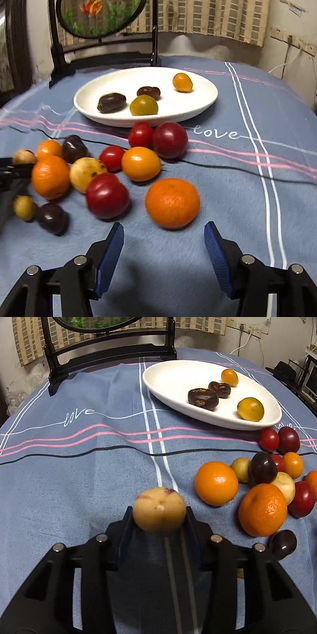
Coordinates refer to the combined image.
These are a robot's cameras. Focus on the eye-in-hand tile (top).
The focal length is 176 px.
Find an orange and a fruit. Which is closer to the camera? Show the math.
Orange: at (172, 202), depth ≈ 13.1 cm
Fruit: at (24, 157), depth ≈ 17.8 cm
Depths: 13.1 < 17.8
Answer: orange
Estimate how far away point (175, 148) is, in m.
0.18
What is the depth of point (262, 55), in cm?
74.5
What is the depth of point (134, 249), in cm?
13.5
